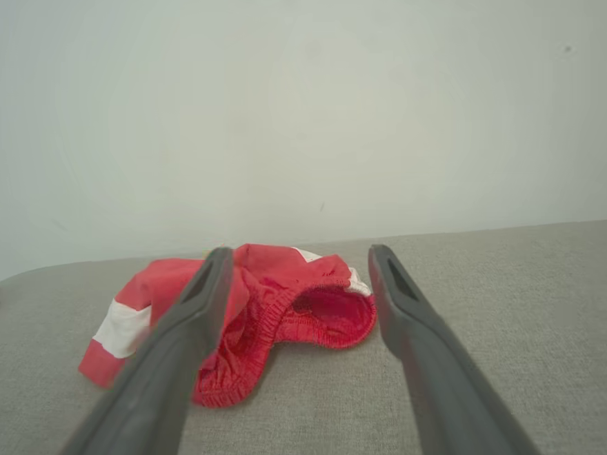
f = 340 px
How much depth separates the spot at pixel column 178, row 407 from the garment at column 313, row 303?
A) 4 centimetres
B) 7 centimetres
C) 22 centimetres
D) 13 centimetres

C)

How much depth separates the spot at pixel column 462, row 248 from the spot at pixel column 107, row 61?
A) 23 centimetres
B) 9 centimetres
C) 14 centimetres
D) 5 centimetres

A)

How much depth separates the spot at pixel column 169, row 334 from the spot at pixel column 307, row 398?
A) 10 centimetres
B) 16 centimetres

B)

